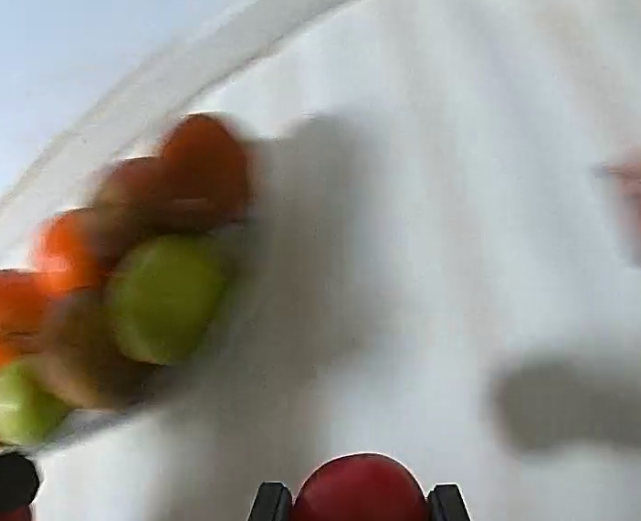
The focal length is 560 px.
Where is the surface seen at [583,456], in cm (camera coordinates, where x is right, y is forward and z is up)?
(8.2, 15.5, -5.9)

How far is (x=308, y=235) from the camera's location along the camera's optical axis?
10.49 inches

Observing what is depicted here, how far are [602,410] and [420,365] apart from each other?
0.228ft

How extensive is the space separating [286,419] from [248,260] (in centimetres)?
8.8

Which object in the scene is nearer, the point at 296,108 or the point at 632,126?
the point at 632,126

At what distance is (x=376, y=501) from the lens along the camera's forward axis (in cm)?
10.1

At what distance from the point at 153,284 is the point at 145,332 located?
0.020m

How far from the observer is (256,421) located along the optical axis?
23.7 cm

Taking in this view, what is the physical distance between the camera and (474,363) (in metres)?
0.191

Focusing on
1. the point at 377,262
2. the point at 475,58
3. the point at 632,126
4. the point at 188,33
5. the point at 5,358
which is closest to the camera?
the point at 632,126

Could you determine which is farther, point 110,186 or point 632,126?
point 110,186

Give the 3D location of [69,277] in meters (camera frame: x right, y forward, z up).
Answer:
(-0.135, 0.284, -0.005)

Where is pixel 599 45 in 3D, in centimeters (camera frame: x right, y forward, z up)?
(12.0, 21.8, 10.1)

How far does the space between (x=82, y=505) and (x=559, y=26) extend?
1.185ft

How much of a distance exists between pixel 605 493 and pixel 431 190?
0.140 m

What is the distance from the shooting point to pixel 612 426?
0.154 m

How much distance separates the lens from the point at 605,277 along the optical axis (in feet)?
0.577

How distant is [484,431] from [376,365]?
0.052m

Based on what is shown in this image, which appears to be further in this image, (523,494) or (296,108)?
(296,108)

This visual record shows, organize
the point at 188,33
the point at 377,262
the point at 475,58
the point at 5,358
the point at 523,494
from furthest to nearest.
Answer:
the point at 188,33 → the point at 5,358 → the point at 475,58 → the point at 377,262 → the point at 523,494

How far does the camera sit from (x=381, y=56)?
0.295 meters

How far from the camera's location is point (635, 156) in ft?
0.615

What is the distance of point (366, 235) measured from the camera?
245 millimetres
